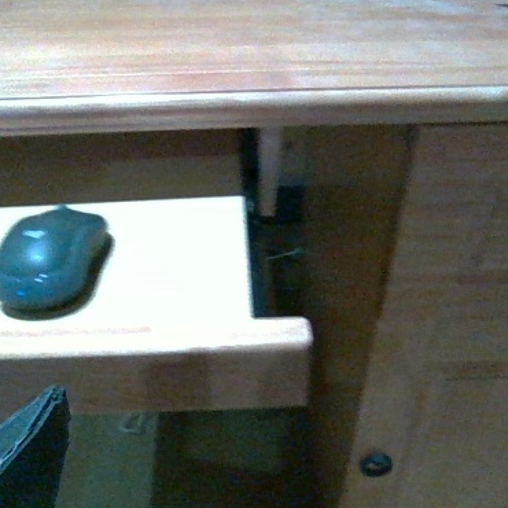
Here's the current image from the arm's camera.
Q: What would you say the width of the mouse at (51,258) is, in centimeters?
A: Approximately 5.4 cm
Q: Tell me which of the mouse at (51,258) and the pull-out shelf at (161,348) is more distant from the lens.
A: The mouse
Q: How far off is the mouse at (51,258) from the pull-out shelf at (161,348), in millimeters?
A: Approximately 90 mm
